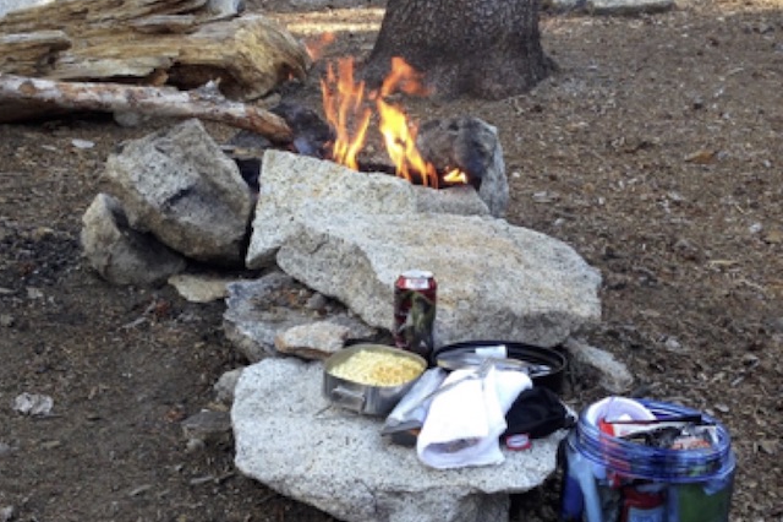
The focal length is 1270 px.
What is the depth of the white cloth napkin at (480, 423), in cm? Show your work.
Edges: (491, 365), (450, 469)
Actual size: about 31.1 cm
Apparent size = sqrt((491 - 450)^2 + (469 - 365)^2) = 112 px
Depth = focal length * actual size / apparent size = 1270 * 31.1 / 112 = 352.7 cm
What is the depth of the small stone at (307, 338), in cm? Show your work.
Edges: (275, 338), (345, 341)
Actual size: about 23.5 cm
Apparent size = sqrt((345 - 275)^2 + (341 - 338)^2) = 70 px
Depth = focal length * actual size / apparent size = 1270 * 23.5 / 70 = 426.4 cm
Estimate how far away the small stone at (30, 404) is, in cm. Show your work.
Edges: (12, 403), (53, 407)
Actual size: about 14.5 cm
Apparent size = sqrt((53 - 12)^2 + (407 - 403)^2) = 41 px
Depth = focal length * actual size / apparent size = 1270 * 14.5 / 41 = 449.1 cm
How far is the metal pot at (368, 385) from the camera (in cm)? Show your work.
Edges: (323, 368), (427, 368)
Actual size: about 31.0 cm
Apparent size = 427 - 323 = 104 px
Depth = focal length * actual size / apparent size = 1270 * 31.0 / 104 = 378.6 cm
